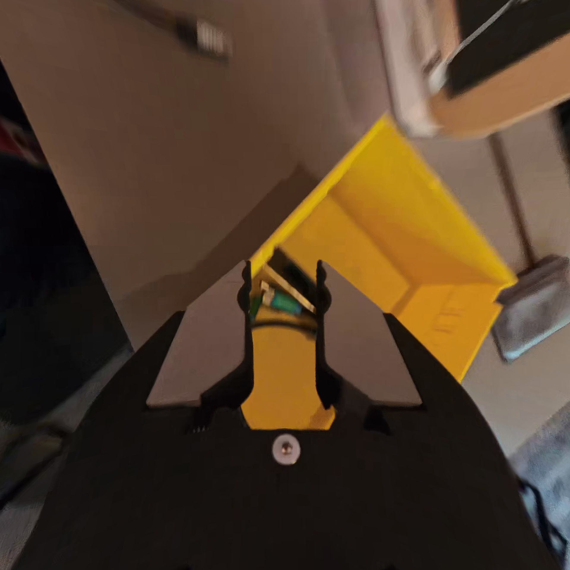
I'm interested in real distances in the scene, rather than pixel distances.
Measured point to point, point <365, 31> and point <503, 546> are nineteen inches apart.
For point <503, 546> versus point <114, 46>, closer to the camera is point <503, 546>.
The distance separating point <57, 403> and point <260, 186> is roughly thirteen inches.
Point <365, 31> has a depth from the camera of twelve inches.
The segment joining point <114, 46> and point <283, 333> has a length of thirteen inches.
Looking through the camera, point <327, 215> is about twelve inches away.
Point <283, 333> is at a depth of eleven inches.
